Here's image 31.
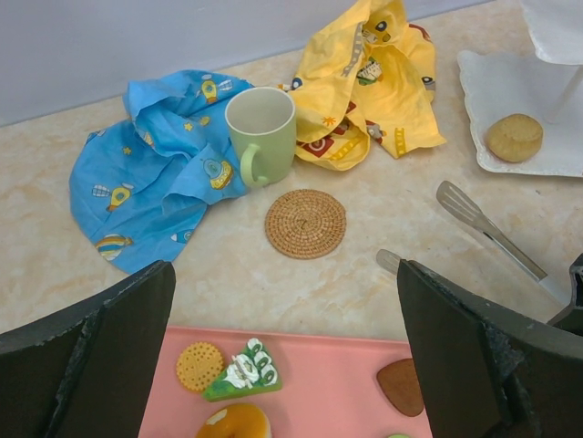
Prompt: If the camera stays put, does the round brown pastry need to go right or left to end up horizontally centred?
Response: left

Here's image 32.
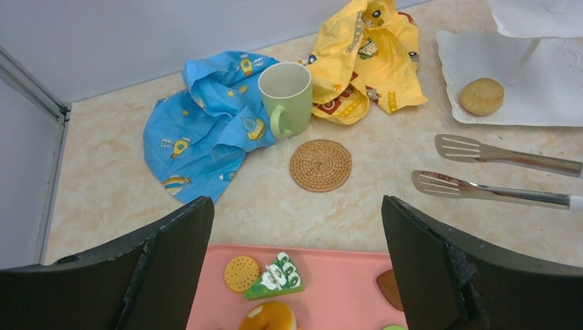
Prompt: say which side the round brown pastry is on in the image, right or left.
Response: right

